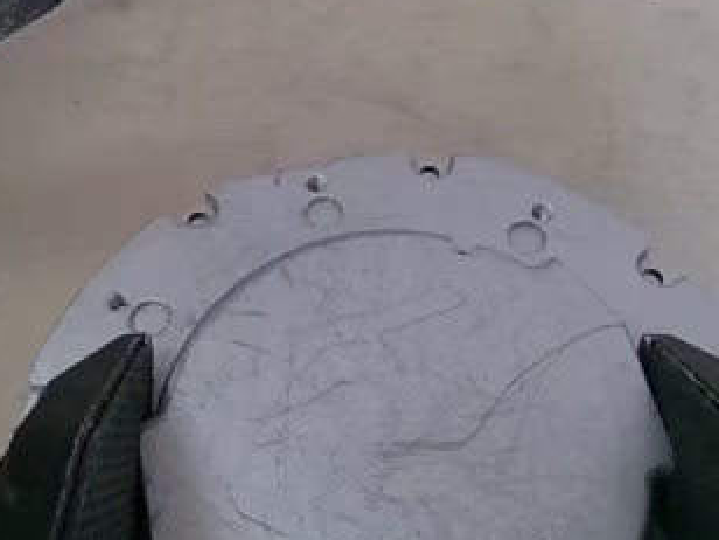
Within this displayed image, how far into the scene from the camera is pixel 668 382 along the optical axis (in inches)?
3.85

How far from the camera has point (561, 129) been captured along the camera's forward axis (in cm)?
18.3

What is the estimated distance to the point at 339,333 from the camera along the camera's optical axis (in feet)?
0.336

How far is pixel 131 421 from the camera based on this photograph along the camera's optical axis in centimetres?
9.2

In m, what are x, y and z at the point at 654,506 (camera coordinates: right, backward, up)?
(0.030, -0.095, -0.024)

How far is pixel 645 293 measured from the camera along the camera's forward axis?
0.358 ft

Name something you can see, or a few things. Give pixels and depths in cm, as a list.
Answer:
- round grey metal disc (405, 466): 9.5 cm

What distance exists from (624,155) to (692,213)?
1.7 cm

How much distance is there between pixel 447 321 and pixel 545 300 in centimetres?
1.2

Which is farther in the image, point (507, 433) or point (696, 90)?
point (696, 90)

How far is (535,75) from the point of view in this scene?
0.628 ft

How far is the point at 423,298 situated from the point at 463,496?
23mm

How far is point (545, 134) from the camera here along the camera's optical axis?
7.19 inches

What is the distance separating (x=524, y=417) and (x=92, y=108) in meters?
0.134

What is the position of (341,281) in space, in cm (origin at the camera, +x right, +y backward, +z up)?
(-0.2, -10.7, -0.1)

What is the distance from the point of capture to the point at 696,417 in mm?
92

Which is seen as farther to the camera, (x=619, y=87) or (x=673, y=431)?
(x=619, y=87)

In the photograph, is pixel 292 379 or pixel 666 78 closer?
pixel 292 379
